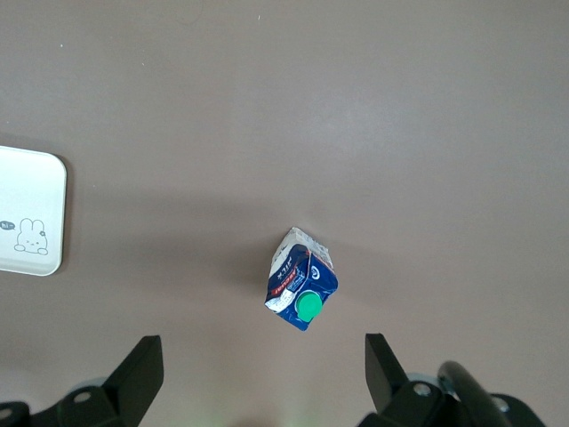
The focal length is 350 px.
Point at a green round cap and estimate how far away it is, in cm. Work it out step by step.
Location: (308, 302)
Endpoints: (298, 296), (317, 315)
Apparent size = √((317 − 298)² + (315 − 296)²) = 27 px
True size ≈ 3.3 cm
Distance = focal length × true size ÷ apparent size = 350 × 3.3 ÷ 27 = 42.8 cm
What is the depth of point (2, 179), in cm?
59.2
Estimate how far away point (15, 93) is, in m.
0.573
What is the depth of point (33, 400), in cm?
66.9
